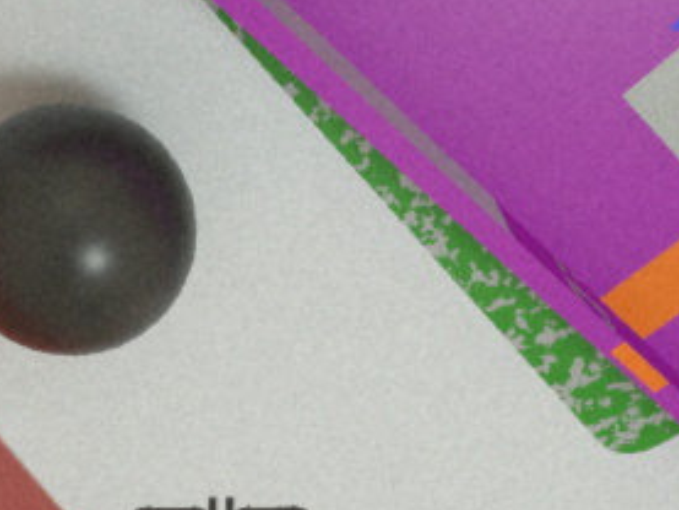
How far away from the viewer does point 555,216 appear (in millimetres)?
197

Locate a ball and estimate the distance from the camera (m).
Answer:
[69,229], 0.144 m

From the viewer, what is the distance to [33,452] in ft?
0.715

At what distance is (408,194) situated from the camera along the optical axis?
0.636 ft

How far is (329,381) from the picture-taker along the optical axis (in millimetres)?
217

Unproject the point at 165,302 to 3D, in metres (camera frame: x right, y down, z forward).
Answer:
(-0.029, 0.008, 0.160)

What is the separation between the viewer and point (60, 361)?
20.5cm

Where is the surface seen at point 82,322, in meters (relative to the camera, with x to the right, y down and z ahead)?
(-0.040, 0.010, 0.150)

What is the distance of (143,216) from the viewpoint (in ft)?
0.493

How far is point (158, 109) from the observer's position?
0.178 meters

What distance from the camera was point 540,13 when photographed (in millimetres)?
175
